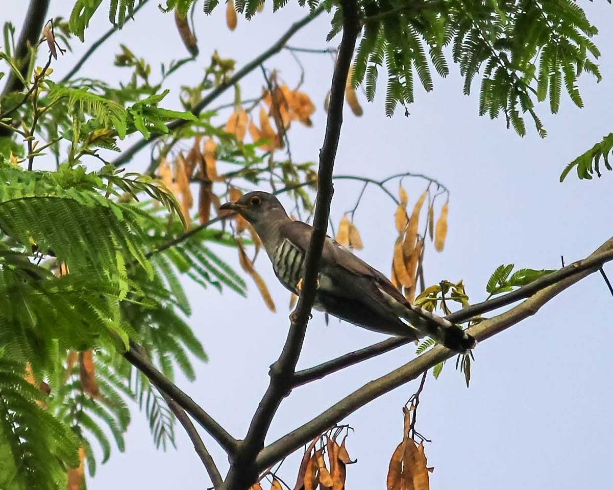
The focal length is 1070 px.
- the cuckoo tip-to-tip length (m): 0.34
- the cuckoo width, estimated (m): 0.08
- the tan seed pod near x=413, y=227 overall length (m): 0.08
- the tree branch near x=348, y=360 range from camera (m): 1.13
